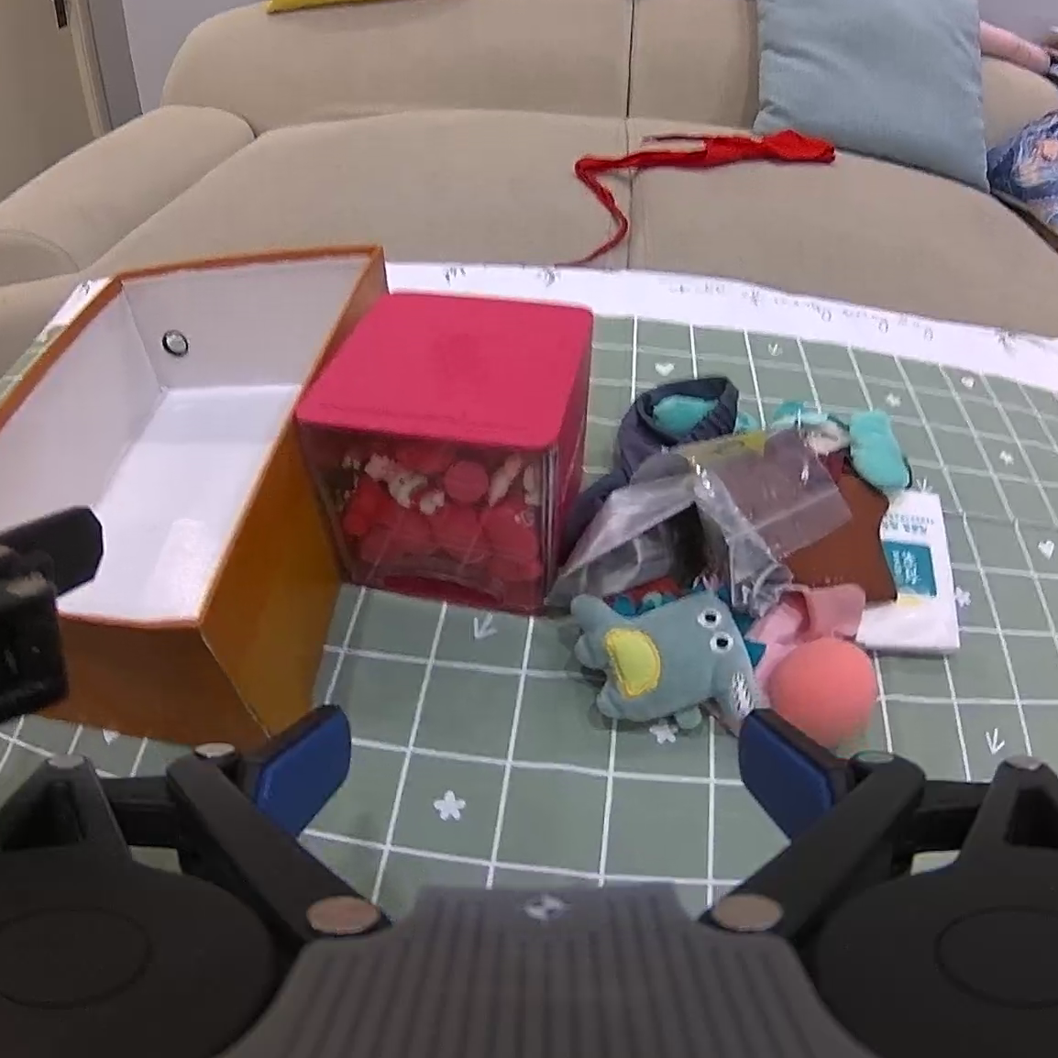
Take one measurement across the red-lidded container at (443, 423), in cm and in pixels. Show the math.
Actual size ~ 16.1 cm
Edges: (425, 597), (452, 296)
Size in the image = sqrt((452 - 425)**2 + (597 - 296)**2) = 302 px
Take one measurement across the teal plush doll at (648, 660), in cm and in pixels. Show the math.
Actual size ~ 7.9 cm
Edges: (581, 663), (750, 656)
Size in the image = sqrt((750 - 581)**2 + (663 - 656)**2) = 169 px
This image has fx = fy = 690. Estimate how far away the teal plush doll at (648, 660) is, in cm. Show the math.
Depth = focal length * actual size / size in the image = 690 * 7.9 / 169 = 32.3 cm
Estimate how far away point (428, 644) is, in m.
0.350
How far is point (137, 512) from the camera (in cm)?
40.6
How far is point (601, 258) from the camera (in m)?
0.674
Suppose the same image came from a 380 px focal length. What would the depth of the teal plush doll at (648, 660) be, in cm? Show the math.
Depth = focal length * actual size / size in the image = 380 * 7.9 / 169 = 17.8 cm
